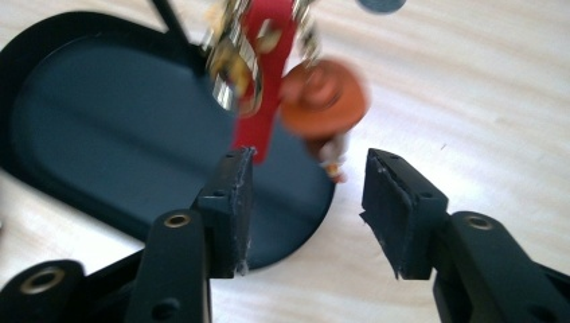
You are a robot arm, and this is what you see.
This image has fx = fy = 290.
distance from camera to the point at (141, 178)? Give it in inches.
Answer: 9.4
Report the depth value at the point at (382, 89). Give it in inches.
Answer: 9.9
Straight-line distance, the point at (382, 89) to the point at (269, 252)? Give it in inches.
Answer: 6.5
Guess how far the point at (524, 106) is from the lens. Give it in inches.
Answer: 9.5
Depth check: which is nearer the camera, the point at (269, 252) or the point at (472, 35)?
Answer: point at (269, 252)
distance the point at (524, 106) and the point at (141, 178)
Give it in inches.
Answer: 12.7
